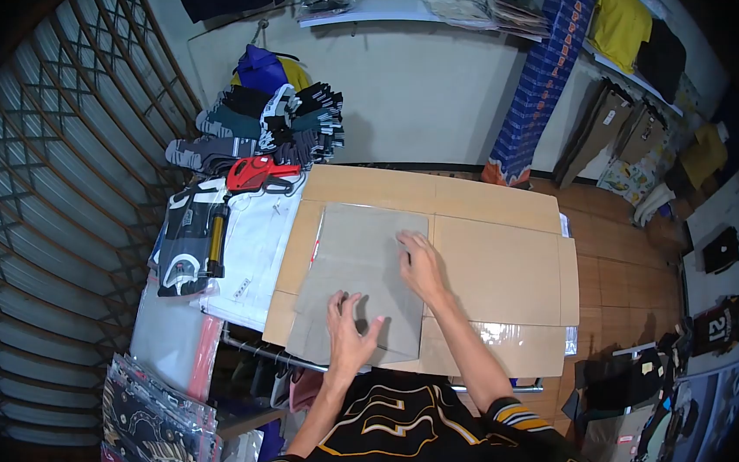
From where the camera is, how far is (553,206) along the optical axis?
63.9cm

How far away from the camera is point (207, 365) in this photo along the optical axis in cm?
58.9

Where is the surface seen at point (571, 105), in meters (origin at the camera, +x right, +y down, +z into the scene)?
(1.324, -0.833, 1.226)

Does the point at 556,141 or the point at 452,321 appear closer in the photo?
the point at 452,321

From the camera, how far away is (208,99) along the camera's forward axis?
1477 mm

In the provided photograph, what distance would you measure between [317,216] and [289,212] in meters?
0.097

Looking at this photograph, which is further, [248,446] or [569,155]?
[569,155]

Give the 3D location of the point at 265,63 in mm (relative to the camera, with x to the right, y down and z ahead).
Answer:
(-497, -825, 1047)

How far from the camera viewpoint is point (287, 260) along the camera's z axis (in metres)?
0.632

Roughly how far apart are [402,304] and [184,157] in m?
0.825

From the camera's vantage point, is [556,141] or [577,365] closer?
[577,365]

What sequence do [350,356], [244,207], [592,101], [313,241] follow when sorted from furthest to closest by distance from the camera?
[592,101] → [244,207] → [313,241] → [350,356]

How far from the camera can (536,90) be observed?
3.508 ft

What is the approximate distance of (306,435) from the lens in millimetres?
363

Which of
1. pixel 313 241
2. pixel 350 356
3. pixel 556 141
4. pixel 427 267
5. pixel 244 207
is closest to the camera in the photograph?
pixel 350 356

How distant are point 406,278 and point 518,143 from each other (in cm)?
130.6

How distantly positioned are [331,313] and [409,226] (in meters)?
0.270

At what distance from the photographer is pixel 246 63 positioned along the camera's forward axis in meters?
1.000

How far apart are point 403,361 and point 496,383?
204 mm

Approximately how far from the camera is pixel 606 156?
1425mm

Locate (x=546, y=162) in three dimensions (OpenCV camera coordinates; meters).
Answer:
(1.290, -0.511, 1.592)

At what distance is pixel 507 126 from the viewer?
1.311 meters

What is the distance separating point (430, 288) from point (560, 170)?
1888 mm
